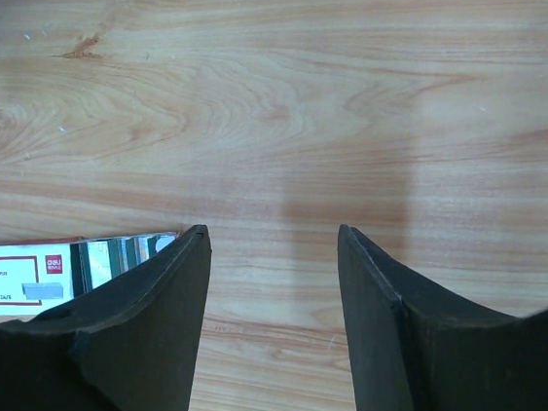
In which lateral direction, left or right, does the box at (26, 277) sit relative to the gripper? Left
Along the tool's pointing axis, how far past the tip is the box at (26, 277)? Roughly 23 millimeters
